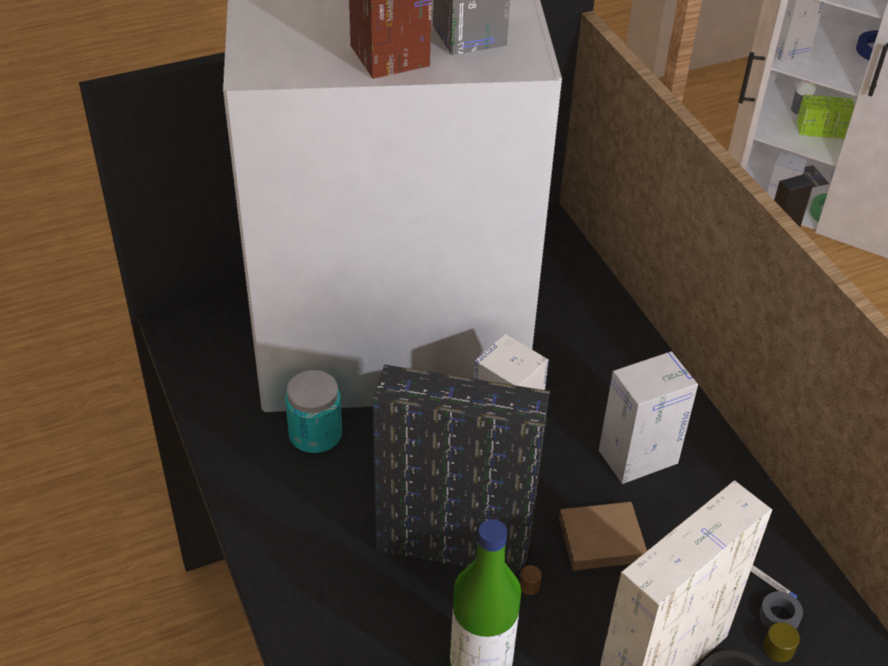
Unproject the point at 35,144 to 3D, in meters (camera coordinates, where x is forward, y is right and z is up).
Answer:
(3.425, -1.121, 0.518)

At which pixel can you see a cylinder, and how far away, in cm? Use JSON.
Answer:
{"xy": [781, 642], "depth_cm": 154.6}

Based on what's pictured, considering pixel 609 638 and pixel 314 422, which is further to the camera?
pixel 314 422

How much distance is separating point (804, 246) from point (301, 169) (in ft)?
2.064

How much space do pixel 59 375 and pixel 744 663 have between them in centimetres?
181.6

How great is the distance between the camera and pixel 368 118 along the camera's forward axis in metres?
1.476

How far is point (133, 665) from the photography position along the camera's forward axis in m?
2.325

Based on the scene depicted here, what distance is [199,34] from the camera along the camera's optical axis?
383.1 centimetres

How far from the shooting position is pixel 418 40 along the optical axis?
56.82 inches

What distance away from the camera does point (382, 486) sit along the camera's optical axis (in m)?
1.561

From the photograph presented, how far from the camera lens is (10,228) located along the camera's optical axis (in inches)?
125.13

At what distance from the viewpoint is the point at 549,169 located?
1.556 metres

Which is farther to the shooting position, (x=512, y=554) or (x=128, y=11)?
(x=128, y=11)

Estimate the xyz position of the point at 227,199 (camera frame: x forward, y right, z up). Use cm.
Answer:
(188.3, -32.7, 20.2)

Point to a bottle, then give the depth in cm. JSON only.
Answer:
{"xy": [486, 604], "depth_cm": 137.6}

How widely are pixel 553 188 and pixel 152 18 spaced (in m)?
2.177

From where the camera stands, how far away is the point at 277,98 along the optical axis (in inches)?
56.85

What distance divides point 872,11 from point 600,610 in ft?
5.891

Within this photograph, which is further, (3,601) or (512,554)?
(3,601)
